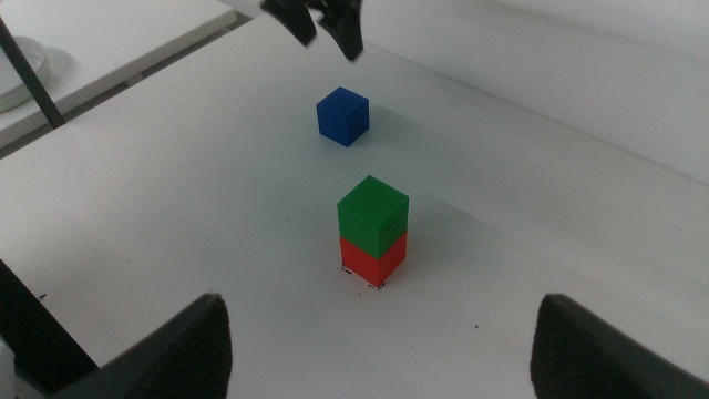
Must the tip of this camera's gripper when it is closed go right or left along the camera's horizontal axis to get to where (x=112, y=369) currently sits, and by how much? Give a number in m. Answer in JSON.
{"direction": "left", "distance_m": 0.046}

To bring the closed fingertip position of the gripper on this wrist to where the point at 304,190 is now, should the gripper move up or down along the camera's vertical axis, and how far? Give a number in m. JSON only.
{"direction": "up", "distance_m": 0.047}

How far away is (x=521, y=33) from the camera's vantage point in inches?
26.08

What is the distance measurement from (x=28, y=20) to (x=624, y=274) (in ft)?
3.40

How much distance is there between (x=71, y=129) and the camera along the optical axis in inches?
27.89

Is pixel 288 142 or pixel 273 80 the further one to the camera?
pixel 273 80

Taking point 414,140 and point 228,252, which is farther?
point 414,140

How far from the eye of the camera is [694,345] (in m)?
0.47

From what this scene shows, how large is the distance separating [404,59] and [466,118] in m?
0.17

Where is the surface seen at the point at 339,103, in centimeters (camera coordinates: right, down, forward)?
(-1.0, -12.9, 65.9)

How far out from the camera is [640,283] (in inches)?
20.58

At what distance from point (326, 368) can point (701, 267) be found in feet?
1.35

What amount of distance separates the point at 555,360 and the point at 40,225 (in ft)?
2.06

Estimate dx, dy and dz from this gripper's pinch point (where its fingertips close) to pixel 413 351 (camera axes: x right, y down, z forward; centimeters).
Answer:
(5.6, 10.9, 35.4)

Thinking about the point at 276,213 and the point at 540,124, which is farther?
the point at 540,124

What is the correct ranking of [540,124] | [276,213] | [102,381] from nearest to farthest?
[102,381] < [276,213] < [540,124]

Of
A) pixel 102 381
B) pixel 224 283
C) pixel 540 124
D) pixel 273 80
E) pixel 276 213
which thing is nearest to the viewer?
pixel 102 381

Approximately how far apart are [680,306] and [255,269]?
1.432 ft

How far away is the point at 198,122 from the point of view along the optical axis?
712 mm

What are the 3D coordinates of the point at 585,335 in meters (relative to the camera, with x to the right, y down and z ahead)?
(0.045, 0.025, 0.094)

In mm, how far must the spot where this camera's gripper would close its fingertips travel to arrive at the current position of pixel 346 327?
384

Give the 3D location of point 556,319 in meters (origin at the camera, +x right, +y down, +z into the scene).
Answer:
(0.044, 0.025, 0.105)

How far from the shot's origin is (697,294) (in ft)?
1.68

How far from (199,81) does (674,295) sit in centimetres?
68.4

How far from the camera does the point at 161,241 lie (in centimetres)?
56.9

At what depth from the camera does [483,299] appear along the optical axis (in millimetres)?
511

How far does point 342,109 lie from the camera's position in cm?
65.2
